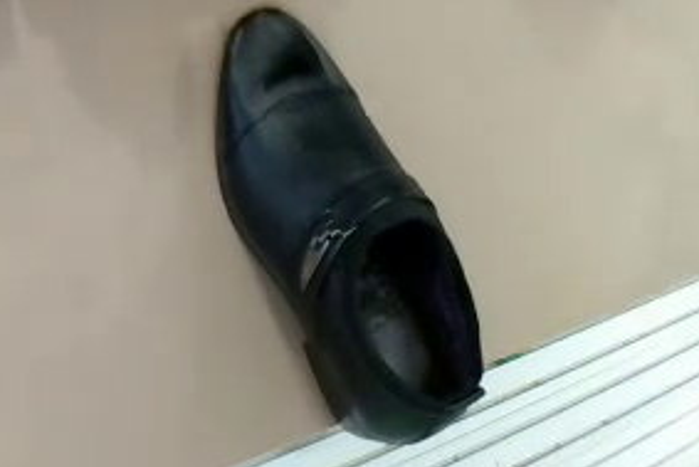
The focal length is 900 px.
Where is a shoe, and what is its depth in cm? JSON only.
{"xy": [342, 233], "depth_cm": 46.4}
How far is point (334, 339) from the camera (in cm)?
47.2
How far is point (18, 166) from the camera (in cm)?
47.8
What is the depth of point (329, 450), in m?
0.691
